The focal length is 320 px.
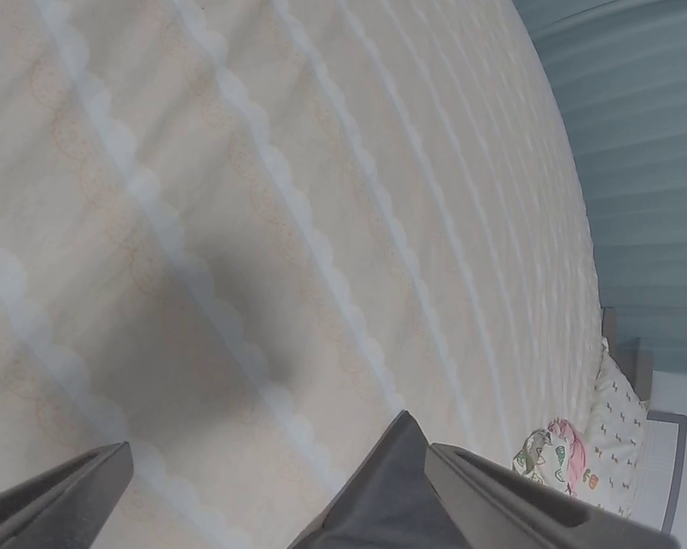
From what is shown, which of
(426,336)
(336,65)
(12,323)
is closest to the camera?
(12,323)

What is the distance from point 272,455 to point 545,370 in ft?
1.858

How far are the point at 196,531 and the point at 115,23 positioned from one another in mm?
288

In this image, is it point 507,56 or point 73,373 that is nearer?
point 73,373

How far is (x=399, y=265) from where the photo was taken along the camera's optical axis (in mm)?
257

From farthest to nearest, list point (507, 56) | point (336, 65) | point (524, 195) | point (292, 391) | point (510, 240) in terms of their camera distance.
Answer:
1. point (507, 56)
2. point (524, 195)
3. point (510, 240)
4. point (336, 65)
5. point (292, 391)

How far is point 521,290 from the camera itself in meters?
0.450

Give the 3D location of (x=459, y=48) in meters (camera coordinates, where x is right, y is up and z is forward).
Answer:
(0.170, 0.308, 0.392)

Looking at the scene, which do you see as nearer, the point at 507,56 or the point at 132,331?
the point at 132,331

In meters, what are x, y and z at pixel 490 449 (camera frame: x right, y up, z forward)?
(0.203, -0.224, 0.383)

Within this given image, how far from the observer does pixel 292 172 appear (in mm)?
192

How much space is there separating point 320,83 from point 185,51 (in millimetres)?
97

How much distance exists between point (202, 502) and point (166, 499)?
0.022m

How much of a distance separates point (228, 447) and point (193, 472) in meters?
0.024

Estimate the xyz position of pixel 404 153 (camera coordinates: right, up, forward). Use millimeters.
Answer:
(54, 103, 272)

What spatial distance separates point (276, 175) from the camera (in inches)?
7.25

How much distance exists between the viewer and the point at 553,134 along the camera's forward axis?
0.750m

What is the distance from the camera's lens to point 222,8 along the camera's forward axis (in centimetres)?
16.3

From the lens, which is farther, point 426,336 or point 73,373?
point 426,336

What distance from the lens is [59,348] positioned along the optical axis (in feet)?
0.334

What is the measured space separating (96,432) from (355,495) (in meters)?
0.180

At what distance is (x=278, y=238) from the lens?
0.601 feet

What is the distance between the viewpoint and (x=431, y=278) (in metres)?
0.287
